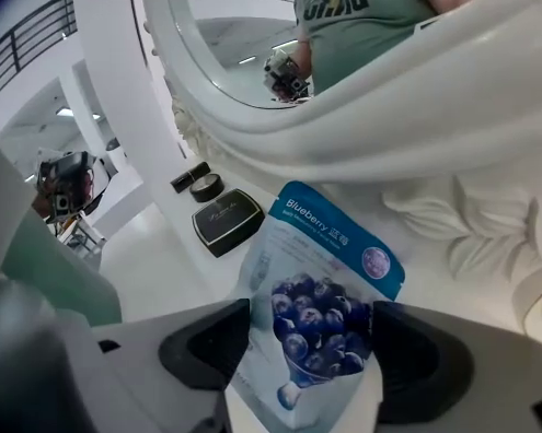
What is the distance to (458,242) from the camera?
50mm

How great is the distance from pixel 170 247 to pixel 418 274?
406mm

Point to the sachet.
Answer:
(319,287)

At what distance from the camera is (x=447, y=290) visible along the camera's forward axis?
0.217ft

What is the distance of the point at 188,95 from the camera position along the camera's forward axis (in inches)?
7.38

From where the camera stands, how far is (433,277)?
7.4 cm

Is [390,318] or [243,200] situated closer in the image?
[390,318]

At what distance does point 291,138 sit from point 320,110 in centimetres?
2.7

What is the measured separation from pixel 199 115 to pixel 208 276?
187 mm

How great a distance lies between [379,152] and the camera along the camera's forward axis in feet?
0.184

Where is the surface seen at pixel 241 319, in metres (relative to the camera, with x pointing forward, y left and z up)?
(0.078, 0.017, -0.053)

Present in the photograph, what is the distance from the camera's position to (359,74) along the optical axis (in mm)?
47

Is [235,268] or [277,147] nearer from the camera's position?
[277,147]

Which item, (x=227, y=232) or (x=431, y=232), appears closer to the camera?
(x=431, y=232)

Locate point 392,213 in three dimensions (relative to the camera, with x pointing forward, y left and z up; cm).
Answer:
(7.9, -7.0, 0.2)

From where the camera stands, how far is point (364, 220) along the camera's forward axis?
0.336 ft

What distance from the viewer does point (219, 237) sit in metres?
0.156

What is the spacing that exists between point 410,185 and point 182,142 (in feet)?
3.230
